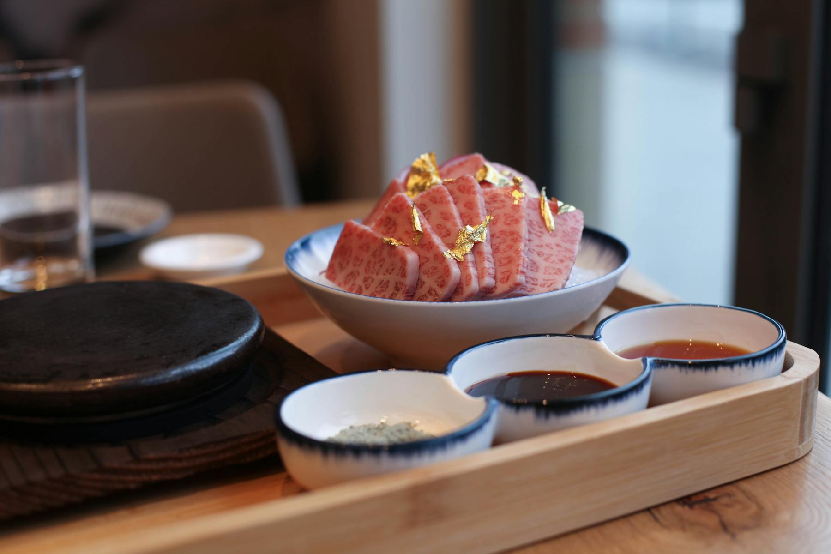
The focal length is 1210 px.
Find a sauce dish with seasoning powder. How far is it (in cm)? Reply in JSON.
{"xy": [376, 428], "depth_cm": 42.9}
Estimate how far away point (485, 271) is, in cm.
48.5
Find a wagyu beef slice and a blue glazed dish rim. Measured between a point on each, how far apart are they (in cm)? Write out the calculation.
Wagyu beef slice: pixel (473, 219), depth ≈ 50.6 cm
Blue glazed dish rim: pixel (590, 231), depth ≈ 57.8 cm
Gap across the image ≈ 5.9 cm
Depth gap = 57.8 - 50.6 = 7.2 cm
Total distance = √(gap across the image² + depth gap²) = √(5.9² + 7.2²) = 9.3 cm
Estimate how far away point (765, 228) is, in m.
0.823
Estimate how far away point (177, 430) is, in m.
0.442
